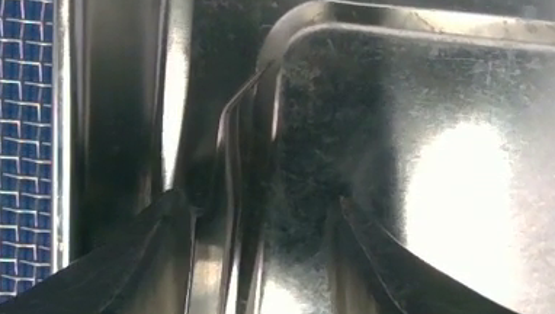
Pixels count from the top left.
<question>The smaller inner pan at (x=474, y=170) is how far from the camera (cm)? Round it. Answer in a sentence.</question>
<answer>In this image, the depth of the smaller inner pan at (x=474, y=170) is roughly 15 centimetres.</answer>
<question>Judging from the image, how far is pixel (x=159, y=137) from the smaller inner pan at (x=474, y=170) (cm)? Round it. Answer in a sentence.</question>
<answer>The direct distance between pixel (x=159, y=137) and the smaller inner pan at (x=474, y=170) works out to 7 centimetres.</answer>
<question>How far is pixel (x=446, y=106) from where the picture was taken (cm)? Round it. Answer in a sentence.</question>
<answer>In this image, the depth of pixel (x=446, y=106) is roughly 14 centimetres.</answer>
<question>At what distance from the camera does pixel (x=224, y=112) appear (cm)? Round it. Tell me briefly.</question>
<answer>Looking through the camera, pixel (x=224, y=112) is about 15 centimetres away.</answer>
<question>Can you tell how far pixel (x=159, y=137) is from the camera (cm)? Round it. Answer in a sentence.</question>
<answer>In this image, the depth of pixel (x=159, y=137) is roughly 15 centimetres.</answer>
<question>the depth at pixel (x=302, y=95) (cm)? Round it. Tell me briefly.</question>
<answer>The camera is separated from pixel (x=302, y=95) by 14 centimetres.</answer>
